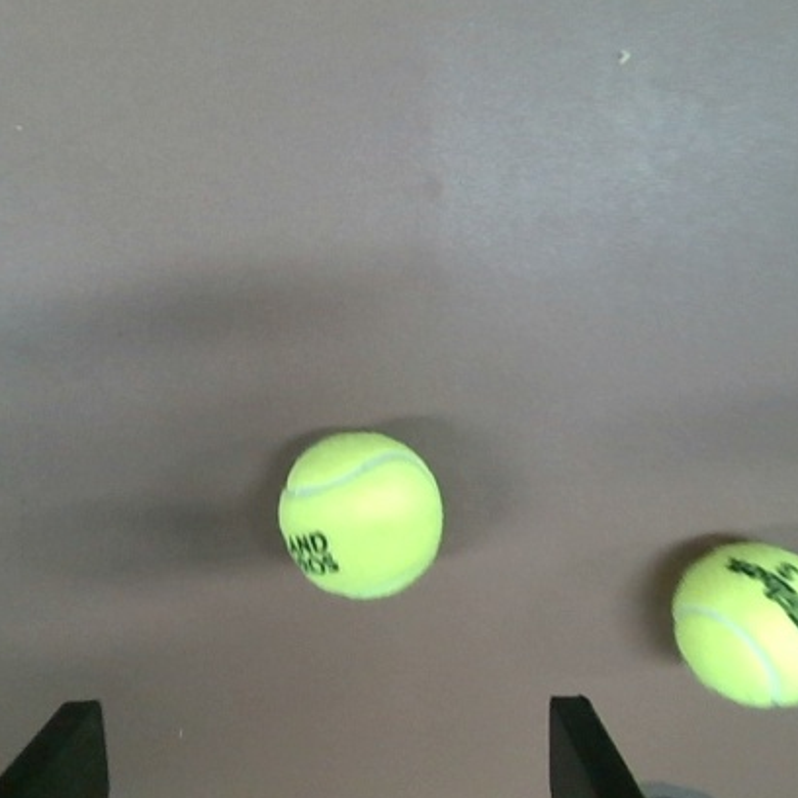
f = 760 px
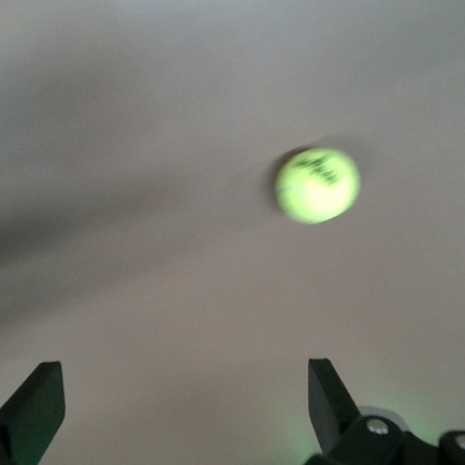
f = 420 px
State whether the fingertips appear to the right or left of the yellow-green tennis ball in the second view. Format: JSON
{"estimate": "left"}

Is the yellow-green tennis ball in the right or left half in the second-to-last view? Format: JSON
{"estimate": "right"}

